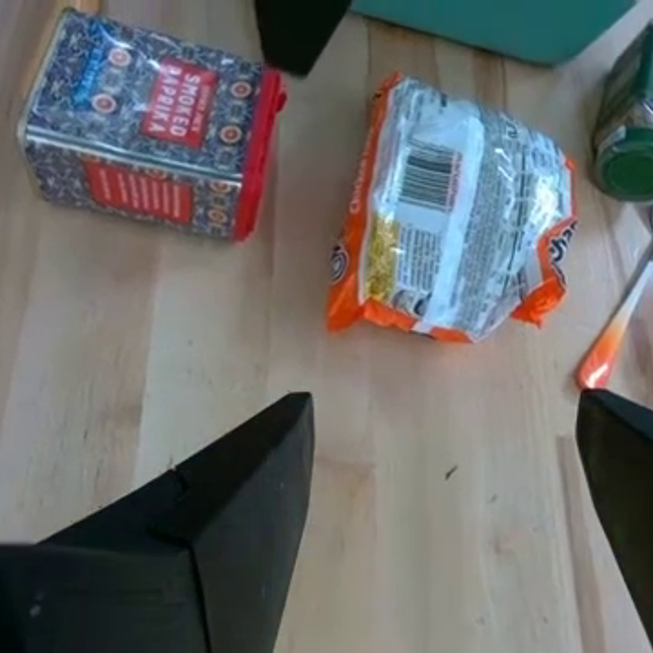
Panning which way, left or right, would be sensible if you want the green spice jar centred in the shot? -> right
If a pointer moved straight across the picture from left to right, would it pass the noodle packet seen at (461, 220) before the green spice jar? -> yes
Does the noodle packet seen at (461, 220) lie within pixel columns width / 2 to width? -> yes
